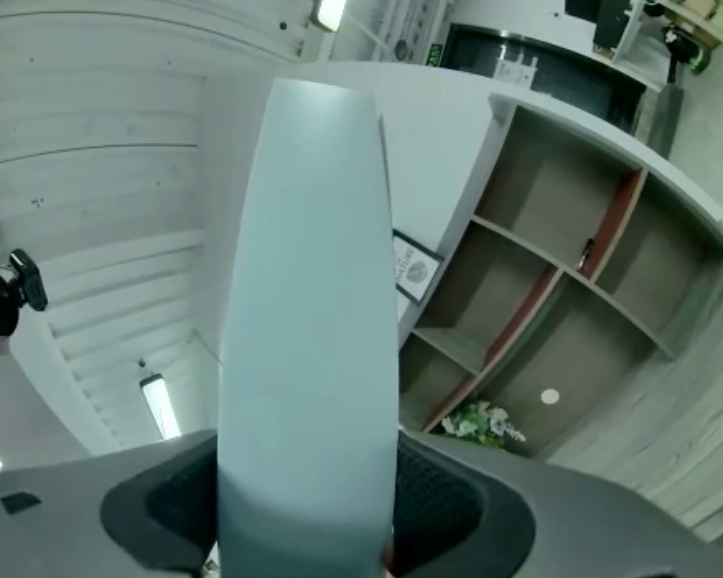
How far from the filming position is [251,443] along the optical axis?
0.211 ft

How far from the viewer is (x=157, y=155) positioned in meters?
1.09

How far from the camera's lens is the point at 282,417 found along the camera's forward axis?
71 millimetres

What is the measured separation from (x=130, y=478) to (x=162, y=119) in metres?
1.78

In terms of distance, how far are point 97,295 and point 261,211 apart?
1.94 metres

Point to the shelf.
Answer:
(554,275)

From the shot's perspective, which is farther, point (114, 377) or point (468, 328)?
point (114, 377)

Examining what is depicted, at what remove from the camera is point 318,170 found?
0.337 feet

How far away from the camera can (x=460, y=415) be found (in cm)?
66.1

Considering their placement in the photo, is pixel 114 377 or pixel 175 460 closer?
pixel 175 460

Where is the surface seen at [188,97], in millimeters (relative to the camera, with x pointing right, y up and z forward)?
(-959, 1180, 1073)

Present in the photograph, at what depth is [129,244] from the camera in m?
1.02

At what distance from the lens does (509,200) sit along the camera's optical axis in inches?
22.95

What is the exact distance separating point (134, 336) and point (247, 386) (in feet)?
7.24

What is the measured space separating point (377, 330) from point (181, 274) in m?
2.05

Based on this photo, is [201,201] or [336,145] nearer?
[336,145]

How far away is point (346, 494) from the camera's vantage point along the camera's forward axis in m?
0.07

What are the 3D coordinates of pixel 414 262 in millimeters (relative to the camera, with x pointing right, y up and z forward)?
(151, 76, 720)
